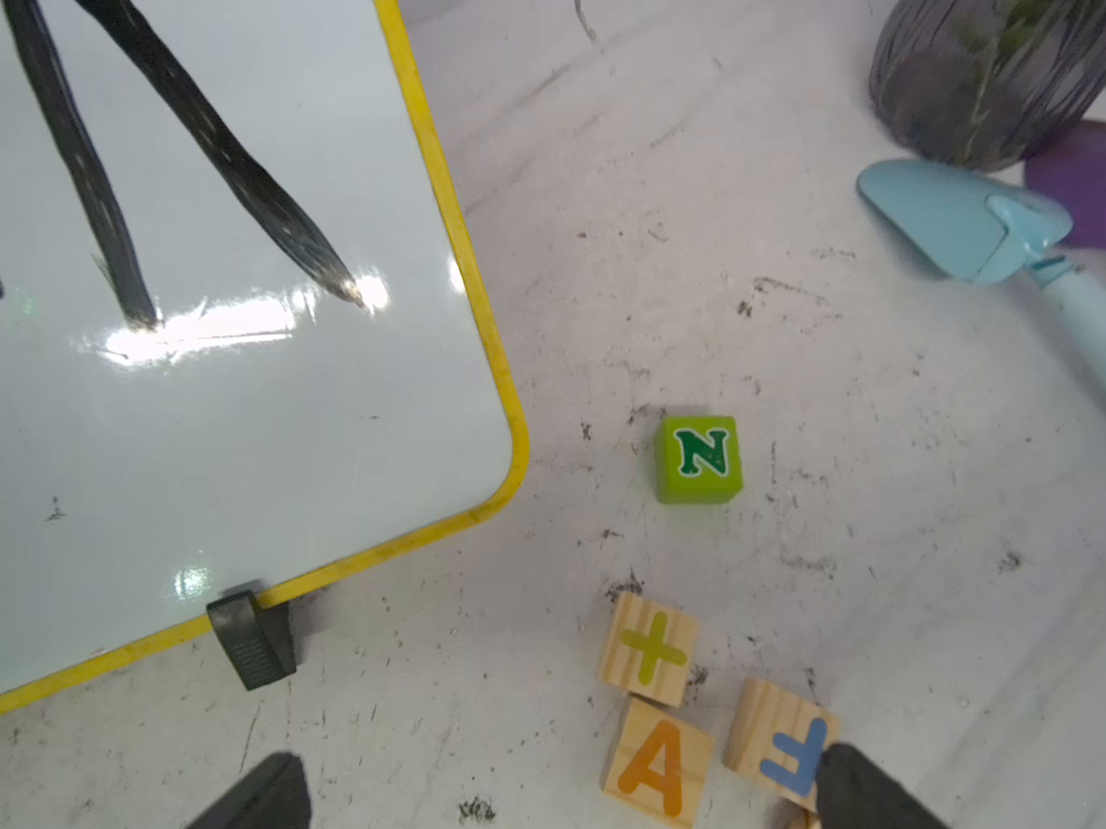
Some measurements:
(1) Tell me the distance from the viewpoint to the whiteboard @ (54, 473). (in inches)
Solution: approximately 6.1 in
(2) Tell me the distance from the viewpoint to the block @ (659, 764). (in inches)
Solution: approximately 7.1 in
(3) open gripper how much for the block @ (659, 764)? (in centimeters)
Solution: approximately 3.1 cm
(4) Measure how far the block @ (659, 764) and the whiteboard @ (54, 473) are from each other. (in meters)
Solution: approximately 0.202 m
